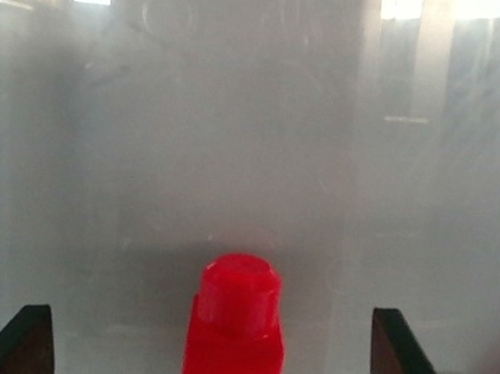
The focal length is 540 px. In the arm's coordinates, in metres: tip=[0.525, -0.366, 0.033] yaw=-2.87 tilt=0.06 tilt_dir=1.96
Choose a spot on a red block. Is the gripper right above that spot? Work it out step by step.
Red block: at (231, 362)
Where the gripper would land: (212, 336)
Error right in the picture ≈ 0.006 m
Error up in the picture ≈ -0.008 m
Picture right, in the arm's axes = (cos(yaw), sin(yaw)) = (cos(-2.87), sin(-2.87)) = (-0.963, -0.268)
Picture up, in the arm's axes = (-sin(yaw), cos(yaw)) = (0.268, -0.963)
Move = error right × picture right + error up × picture up = 0.006 × (-0.963, -0.268) + (-0.008) × (0.268, -0.963) = (-0.008, 0.006) m
Target = tip + move = (0.525, -0.366) + (-0.008, 0.006) = (0.517, -0.360) m
Length of the move = √((-0.008)² + 0.006²) = 0.010 m
Lined up (within 0.02 m)? 0.010 < 0.02, so yes
